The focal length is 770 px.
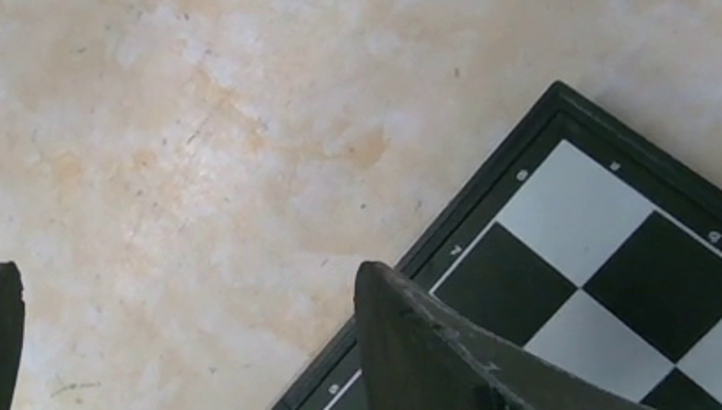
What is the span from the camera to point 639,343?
0.27 meters

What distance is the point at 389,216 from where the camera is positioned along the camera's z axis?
32.0 cm

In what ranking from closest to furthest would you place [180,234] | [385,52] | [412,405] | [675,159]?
[412,405], [675,159], [385,52], [180,234]

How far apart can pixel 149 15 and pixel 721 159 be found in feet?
0.82

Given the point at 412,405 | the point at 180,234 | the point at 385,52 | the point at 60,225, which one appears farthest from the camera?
the point at 60,225

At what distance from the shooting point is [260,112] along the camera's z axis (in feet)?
1.12

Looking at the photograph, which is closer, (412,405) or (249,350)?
(412,405)

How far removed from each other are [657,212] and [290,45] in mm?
160

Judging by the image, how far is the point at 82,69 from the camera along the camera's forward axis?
0.38 meters

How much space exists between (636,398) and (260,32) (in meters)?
0.21

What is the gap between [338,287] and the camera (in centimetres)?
32.5

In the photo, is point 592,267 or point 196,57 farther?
point 196,57

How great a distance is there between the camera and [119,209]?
36.3 cm

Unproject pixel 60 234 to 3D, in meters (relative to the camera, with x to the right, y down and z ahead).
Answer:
(-0.154, 0.015, 0.373)

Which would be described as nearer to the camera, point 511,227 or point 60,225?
point 511,227

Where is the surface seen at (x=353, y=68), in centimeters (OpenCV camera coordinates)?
(-0.4, -5.8, 32.9)

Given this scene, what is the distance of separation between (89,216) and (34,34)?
10.8 cm

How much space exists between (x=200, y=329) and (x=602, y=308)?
0.553 ft

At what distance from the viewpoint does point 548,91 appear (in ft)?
0.93

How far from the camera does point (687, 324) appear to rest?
0.27 m

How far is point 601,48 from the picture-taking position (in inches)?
11.77

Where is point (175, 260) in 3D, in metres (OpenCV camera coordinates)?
(-0.087, 0.026, 0.351)
